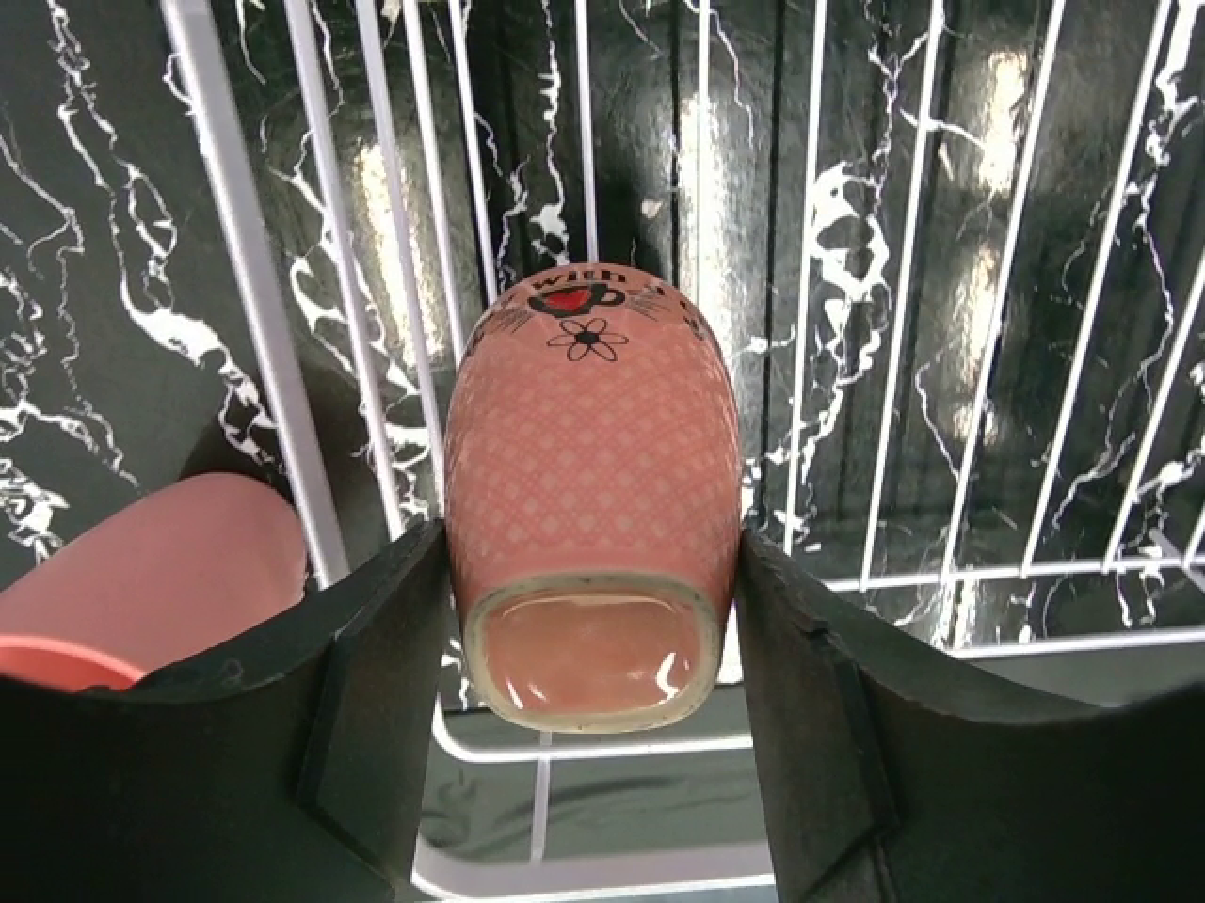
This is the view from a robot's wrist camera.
The orange mug at <595, 459>: how wide, in inches?
=> Approximately 2.1 in.
please estimate depth for the dish rack
In inches, please.
=> Approximately 7.5 in.
how far away is the dish rack at <433, 873> from the orange mug at <595, 459>
In inches, please.
=> Approximately 5.3 in.
